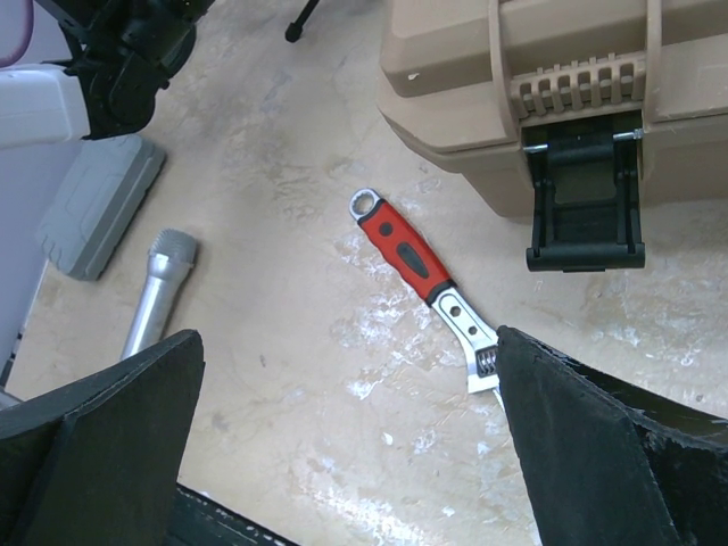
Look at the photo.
What's the as-the-crow-flies distance from the surface at 150,436 to the surface at 702,328? -> The segment joining the surface at 150,436 and the surface at 702,328 has a length of 34.6 cm.
Is the surface at 702,328 more in the foreground than the surface at 203,307? -> Yes
Figure out whether the surface at 150,436 or the surface at 363,74 is nearer the camera. -> When the surface at 363,74 and the surface at 150,436 are compared by distance to the camera, the closer is the surface at 150,436.
